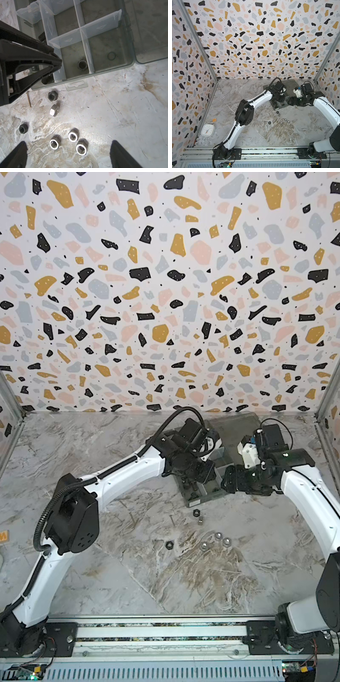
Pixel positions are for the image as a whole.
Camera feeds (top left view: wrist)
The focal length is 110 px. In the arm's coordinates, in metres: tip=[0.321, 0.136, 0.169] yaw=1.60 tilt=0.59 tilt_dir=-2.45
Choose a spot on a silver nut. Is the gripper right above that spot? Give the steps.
Silver nut: pixel (54, 110)
Where the gripper would land: (95, 107)
Error right in the image ≈ -0.085 m
Error up in the image ≈ -0.008 m
Image right, in the arm's axes = (cos(yaw), sin(yaw)) = (cos(1.60), sin(1.60)) = (-0.029, 1.000)
Image up, in the arm's axes = (-sin(yaw), cos(yaw)) = (-1.000, -0.029)
Move = error right × image right + error up × image up = -0.085 × (-0.029, 1.000) + (-0.008) × (-1.000, -0.029) = (0.010, -0.085) m
Target = tip + move = (0.321, 0.136) + (0.010, -0.085) = (0.331, 0.051) m
Distance to move = √(0.010² + (-0.085)²) = 0.086 m
Lined up (within 0.02 m)? 0.086 ≥ 0.02, so no
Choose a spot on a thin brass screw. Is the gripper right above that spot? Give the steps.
Thin brass screw: pixel (28, 99)
Where the gripper would land: (95, 107)
Error right in the image ≈ -0.174 m
Error up in the image ≈ 0.009 m
Image right, in the arm's axes = (cos(yaw), sin(yaw)) = (cos(1.60), sin(1.60)) = (-0.029, 1.000)
Image up, in the arm's axes = (-sin(yaw), cos(yaw)) = (-1.000, -0.029)
Move = error right × image right + error up × image up = -0.174 × (-0.029, 1.000) + 0.009 × (-1.000, -0.029) = (-0.004, -0.174) m
Target = tip + move = (0.321, 0.136) + (-0.004, -0.174) = (0.317, -0.038) m
Distance to move = √((-0.004)² + (-0.174)²) = 0.174 m
Lined up (within 0.02 m)? 0.174 ≥ 0.02, so no
